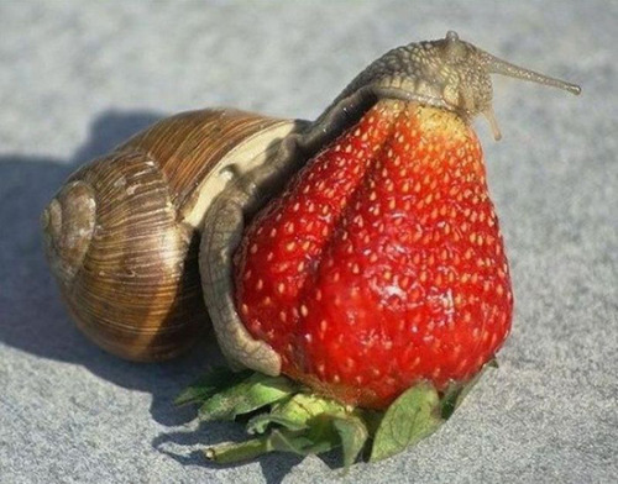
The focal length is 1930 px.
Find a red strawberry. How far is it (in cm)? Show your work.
Position in the image: (380, 261)
Edges: (323, 392), (446, 112)
Size in pixels = √((446 − 323)² + (392 − 112)²) = 306 px
Actual size ≈ 4.2 cm
Distance from the camera = focal length × actual size / size in pixels = 1930 × 4.2 / 306 = 26.5 cm
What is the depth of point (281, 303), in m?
0.268
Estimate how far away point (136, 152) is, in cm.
29.7
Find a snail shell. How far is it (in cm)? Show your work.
Position in the image: (150, 229)
Edges: (88, 335), (219, 110)
Size in pixels = √((219 − 88)² + (335 − 110)²) = 260 px
Actual size ≈ 3.9 cm
Distance from the camera = focal length × actual size / size in pixels = 1930 × 3.9 / 260 = 28.9 cm
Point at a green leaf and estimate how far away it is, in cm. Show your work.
Position in the image: (246, 396)
Edges: (199, 413), (292, 382)
Size in pixels = √((292 − 199)² + (413 − 382)²) = 98 px
Actual size ≈ 1.4 cm
Distance from the camera = focal length × actual size / size in pixels = 1930 × 1.4 / 98 = 27.6 cm
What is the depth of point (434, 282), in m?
0.263
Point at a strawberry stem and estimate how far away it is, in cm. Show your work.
Position in the image: (318, 416)
Edges: (179, 401), (446, 419)
Size in pixels = √((446 − 179)² + (419 − 401)²) = 268 px
Actual size ≈ 3.7 cm
Distance from the camera = focal length × actual size / size in pixels = 1930 × 3.7 / 268 = 26.6 cm
